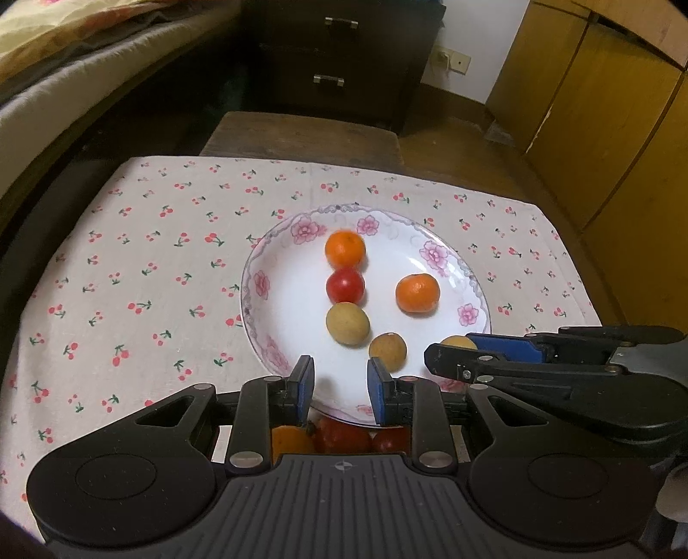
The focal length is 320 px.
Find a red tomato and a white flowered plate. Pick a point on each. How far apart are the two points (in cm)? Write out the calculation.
Red tomato: pixel (345, 285), depth ≈ 23.1 cm
White flowered plate: pixel (275, 301), depth ≈ 22.7 cm
Offset across the image ≈ 5.1 cm
Depth offset = 23.1 - 22.7 = 0.4 cm
Distance = √(offset across the image² + depth offset²) = √(5.1² + 0.4²) = 5.1 cm
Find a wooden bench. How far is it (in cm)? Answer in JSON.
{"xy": [301, 133], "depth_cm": 42.2}
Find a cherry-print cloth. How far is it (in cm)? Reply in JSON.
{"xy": [151, 267], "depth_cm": 23.4}
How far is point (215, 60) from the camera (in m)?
0.57
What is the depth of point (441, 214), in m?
0.35
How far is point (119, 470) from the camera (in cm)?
4.7
